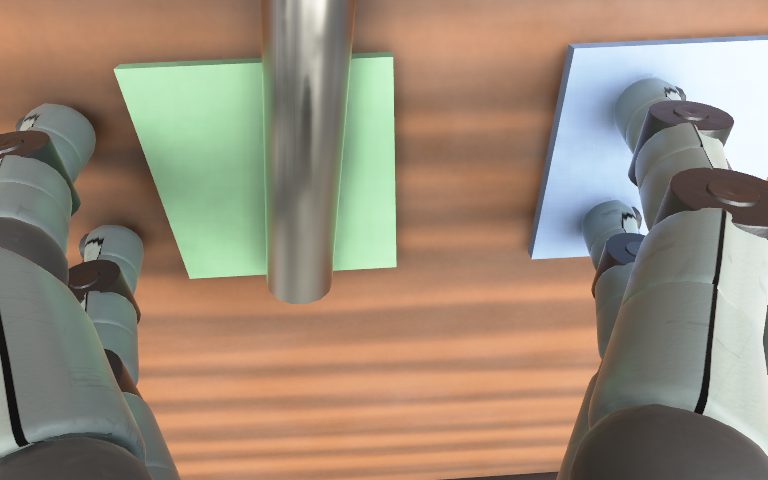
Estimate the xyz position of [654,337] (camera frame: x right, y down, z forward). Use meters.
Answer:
(0.030, 0.011, 0.054)

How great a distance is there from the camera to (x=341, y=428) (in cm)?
21.8

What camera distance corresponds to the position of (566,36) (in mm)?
119

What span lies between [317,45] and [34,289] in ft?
0.219

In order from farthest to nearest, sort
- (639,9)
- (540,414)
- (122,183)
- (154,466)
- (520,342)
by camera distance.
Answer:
(540,414), (520,342), (122,183), (639,9), (154,466)

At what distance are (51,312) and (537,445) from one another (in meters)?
0.230

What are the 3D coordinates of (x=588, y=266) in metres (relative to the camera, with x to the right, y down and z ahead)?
(0.071, 0.009, 0.166)

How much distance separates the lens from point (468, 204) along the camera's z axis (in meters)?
0.148

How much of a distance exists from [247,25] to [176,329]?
111 mm

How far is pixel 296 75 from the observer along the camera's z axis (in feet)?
0.333

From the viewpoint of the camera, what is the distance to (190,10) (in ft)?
0.364

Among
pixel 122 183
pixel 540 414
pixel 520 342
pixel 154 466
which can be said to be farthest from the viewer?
pixel 540 414

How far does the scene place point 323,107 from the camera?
4.23 inches

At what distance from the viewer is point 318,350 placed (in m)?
0.185

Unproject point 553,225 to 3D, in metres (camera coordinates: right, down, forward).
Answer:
(0.052, -0.004, 0.148)

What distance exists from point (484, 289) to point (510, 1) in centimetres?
9.3

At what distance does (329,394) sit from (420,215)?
9.6 cm

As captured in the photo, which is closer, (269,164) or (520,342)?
(269,164)

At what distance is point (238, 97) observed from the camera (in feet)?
0.390

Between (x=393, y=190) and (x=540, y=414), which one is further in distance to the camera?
(x=540, y=414)

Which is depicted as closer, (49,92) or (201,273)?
(49,92)

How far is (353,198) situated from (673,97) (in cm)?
8.4

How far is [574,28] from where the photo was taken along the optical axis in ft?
0.387
